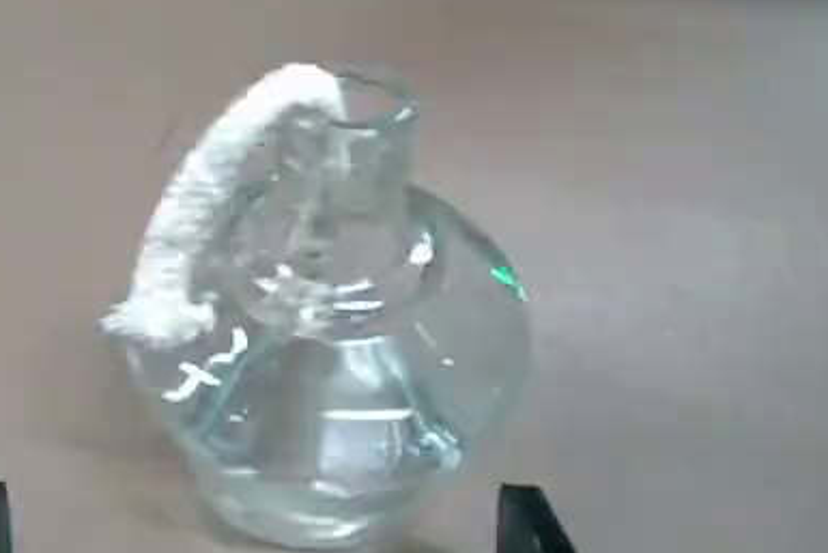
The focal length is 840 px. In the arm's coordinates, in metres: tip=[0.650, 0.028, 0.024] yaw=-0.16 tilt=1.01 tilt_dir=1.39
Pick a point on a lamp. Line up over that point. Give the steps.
Lamp: pixel (332, 390)
Where the gripper would land: (259, 547)
Error right in the picture ≈ 0.013 m
Error up in the picture ≈ 0.016 m
Picture right, in the arm's axes = (cos(yaw), sin(yaw)) = (cos(-0.16), sin(-0.16)) = (0.987, -0.159)
Picture up, in the arm's axes = (-sin(yaw), cos(yaw)) = (0.159, 0.987)
Move = error right × picture right + error up × picture up = 0.013 × (0.987, -0.159) + 0.016 × (0.159, 0.987) = (0.015, 0.014) m
Goal = tip + move = (0.650, 0.028) + (0.015, 0.014) = (0.665, 0.042) m
Distance to move = √(0.015² + 0.014²) = 0.021 m
Lined up to begin with (within 0.02 m)? 0.021 ≥ 0.02, so no
